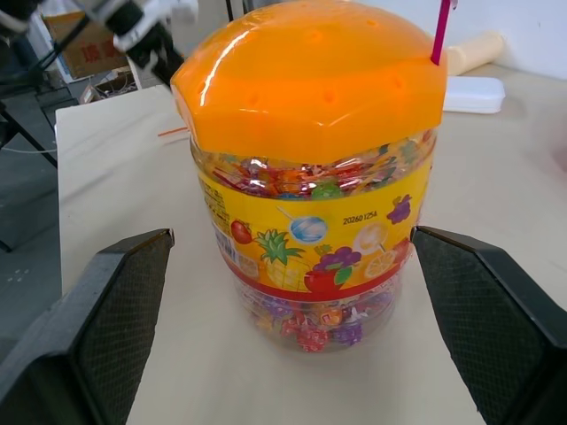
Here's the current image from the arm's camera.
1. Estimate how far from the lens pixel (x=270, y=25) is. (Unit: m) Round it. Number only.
0.16
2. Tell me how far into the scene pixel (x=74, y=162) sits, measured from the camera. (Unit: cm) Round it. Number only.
52
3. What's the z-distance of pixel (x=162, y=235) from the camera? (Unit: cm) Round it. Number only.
9
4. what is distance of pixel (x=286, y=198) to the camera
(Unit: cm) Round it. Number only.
15
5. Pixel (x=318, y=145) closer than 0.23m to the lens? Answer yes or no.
yes
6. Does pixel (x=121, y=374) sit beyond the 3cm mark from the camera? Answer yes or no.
yes
